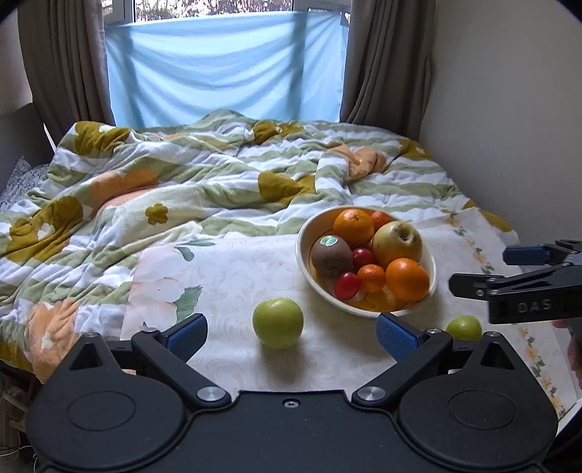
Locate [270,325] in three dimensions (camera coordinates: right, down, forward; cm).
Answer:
(-2.1, 7.1, 26.1)

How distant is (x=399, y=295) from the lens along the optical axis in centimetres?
29.5

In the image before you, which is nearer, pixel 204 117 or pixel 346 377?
pixel 346 377

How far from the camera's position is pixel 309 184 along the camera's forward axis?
2.623 feet

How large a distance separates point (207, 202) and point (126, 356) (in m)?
0.679

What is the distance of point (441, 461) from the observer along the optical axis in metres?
0.036

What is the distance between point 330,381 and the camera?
26.2 cm

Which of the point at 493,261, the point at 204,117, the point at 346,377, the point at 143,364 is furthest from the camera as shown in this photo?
the point at 204,117

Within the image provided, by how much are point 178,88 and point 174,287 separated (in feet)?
4.349

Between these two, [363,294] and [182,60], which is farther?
[182,60]

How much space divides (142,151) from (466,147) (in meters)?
1.285

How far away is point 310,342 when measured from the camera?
29.3 cm

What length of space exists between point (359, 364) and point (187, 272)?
0.811ft

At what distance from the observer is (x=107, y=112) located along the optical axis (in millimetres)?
1006

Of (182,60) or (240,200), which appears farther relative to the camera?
(182,60)

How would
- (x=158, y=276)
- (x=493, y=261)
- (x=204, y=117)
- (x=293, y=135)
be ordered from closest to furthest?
(x=158, y=276), (x=493, y=261), (x=293, y=135), (x=204, y=117)

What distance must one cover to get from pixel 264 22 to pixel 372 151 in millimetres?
899

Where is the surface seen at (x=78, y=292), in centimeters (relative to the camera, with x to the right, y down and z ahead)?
(-53.1, 9.6, 51.9)

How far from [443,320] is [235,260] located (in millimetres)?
297

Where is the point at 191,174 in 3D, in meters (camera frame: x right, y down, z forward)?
(-0.323, -0.257, 0.811)

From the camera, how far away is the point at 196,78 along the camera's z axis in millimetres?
1150

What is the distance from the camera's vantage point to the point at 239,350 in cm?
28.1

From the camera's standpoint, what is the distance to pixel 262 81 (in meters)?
1.234
